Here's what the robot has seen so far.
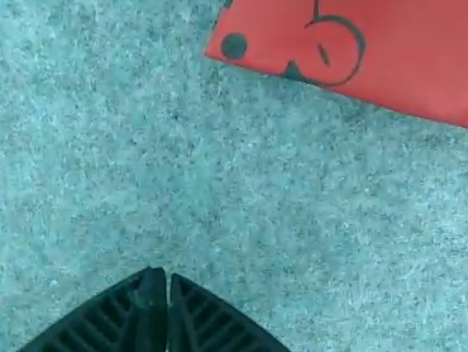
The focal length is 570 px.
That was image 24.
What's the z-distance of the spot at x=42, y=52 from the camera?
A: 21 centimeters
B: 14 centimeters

A

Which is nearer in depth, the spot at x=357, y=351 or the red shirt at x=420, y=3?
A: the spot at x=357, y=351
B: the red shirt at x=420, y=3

B

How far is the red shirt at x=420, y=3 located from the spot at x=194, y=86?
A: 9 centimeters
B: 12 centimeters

A

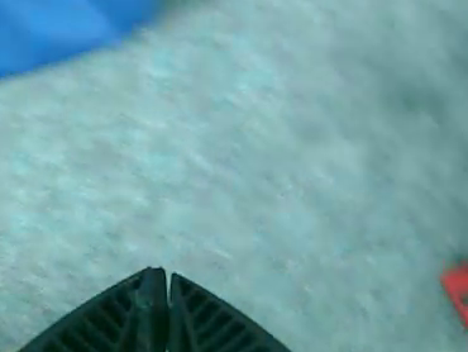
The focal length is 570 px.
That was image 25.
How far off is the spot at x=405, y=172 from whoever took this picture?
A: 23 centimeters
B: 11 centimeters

A

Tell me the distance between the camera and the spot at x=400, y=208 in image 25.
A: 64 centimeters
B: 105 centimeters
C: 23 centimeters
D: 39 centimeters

C

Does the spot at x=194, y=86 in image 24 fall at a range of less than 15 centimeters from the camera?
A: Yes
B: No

B

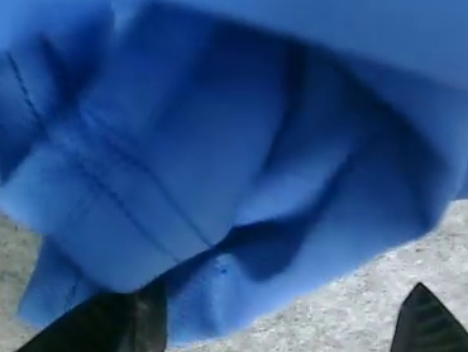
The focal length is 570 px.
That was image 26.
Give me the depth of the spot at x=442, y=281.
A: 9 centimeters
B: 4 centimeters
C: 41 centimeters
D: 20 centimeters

D

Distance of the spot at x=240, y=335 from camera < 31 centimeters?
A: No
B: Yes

B

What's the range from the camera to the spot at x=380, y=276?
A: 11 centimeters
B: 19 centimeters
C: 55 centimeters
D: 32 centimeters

B

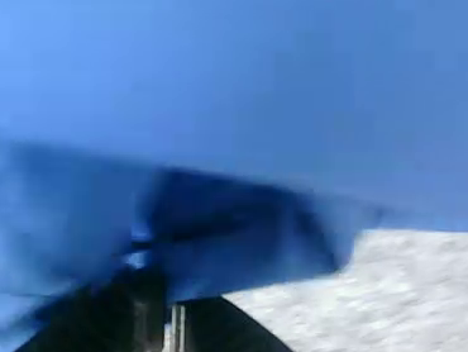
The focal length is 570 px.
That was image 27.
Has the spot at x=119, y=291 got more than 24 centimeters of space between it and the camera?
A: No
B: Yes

A

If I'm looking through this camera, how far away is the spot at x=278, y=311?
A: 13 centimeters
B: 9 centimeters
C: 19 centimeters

C

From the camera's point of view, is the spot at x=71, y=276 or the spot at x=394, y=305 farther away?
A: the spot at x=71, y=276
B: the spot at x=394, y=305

B

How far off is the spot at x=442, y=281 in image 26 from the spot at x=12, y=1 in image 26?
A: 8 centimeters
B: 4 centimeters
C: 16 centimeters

C

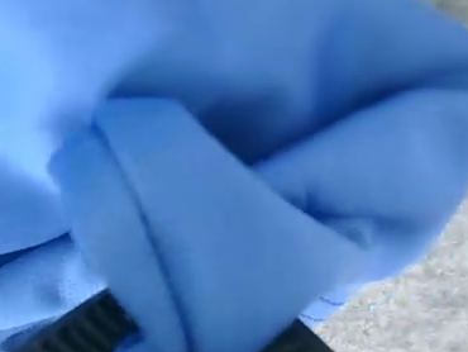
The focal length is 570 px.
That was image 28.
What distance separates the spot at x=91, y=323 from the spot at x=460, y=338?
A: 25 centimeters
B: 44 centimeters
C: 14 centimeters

C

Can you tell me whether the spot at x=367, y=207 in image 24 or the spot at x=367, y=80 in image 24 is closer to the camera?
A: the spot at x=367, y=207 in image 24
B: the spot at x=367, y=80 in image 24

B

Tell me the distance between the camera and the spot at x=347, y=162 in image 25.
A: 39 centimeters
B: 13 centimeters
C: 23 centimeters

C

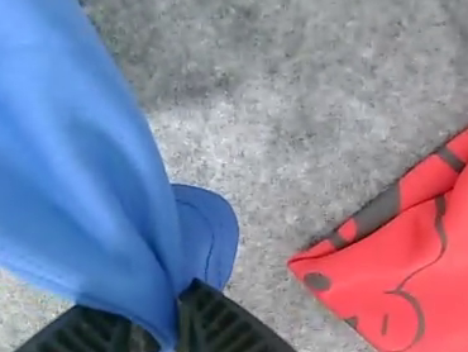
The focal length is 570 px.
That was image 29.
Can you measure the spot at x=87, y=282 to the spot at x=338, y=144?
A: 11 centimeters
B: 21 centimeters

A

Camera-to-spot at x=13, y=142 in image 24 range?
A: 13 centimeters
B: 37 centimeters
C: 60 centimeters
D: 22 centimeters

D

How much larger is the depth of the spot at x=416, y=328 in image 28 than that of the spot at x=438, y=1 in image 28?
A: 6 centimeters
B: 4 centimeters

A

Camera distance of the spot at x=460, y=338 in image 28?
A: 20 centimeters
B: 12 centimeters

A

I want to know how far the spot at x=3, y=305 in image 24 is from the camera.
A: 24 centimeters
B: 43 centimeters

A

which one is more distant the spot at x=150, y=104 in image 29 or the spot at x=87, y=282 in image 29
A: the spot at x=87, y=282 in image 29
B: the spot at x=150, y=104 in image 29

B

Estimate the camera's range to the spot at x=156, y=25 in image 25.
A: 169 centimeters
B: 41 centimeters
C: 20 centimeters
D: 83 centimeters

C

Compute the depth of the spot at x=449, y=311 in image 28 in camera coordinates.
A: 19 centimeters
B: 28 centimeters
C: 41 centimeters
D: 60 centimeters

A

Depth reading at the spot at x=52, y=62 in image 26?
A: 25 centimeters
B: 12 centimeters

B

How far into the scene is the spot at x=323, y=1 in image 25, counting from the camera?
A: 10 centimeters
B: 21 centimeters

B

